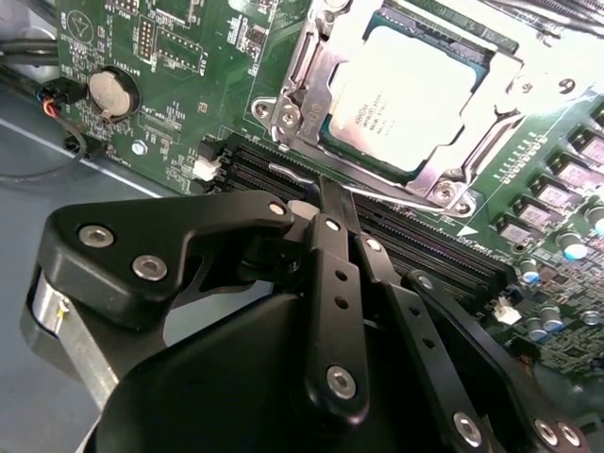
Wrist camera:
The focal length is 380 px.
1. Tell me the distance from the viewpoint to the round coin battery located at [112, 92].
A) 32 cm
B) 16 cm
B
2. What depth does the camera see the cpu located at [403, 93] at?
A) 24 cm
B) 13 cm
B
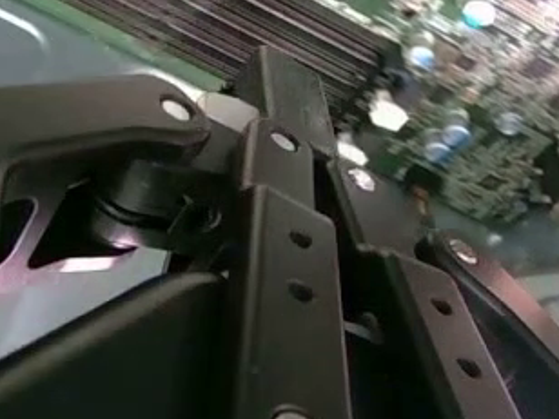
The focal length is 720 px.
3. Tell me the distance from the viewpoint to the point at [311, 60].
A) 22 cm
B) 11 cm
A
4. What depth does the camera see the point at [343, 44] at?
A) 13 cm
B) 35 cm
C) 21 cm
C
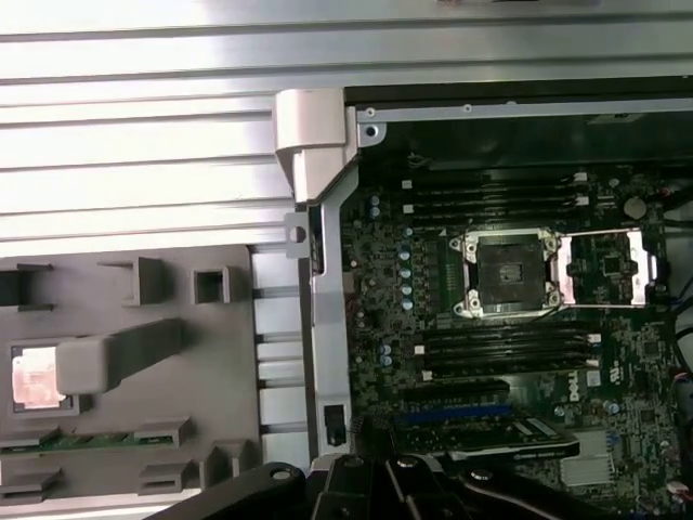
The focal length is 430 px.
5. Tell me the distance from the viewpoint to the point at [539, 216].
A) 37 cm
B) 79 cm
A
6. What depth does the camera see the bare socket located at [506, 273] at?
A) 37 cm
B) 19 cm
A
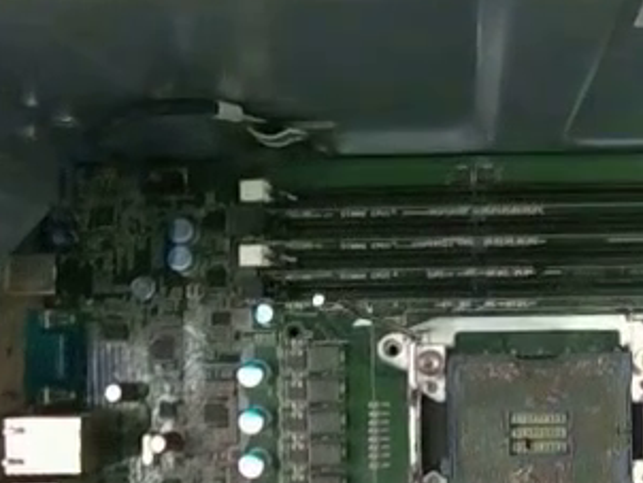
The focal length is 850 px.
7. Tell me the distance from the viewpoint to the motherboard located at [167, 343].
A) 59 cm
B) 29 cm
B
8. What depth does the camera see the point at [578, 235] at?
A) 27 cm
B) 39 cm
A
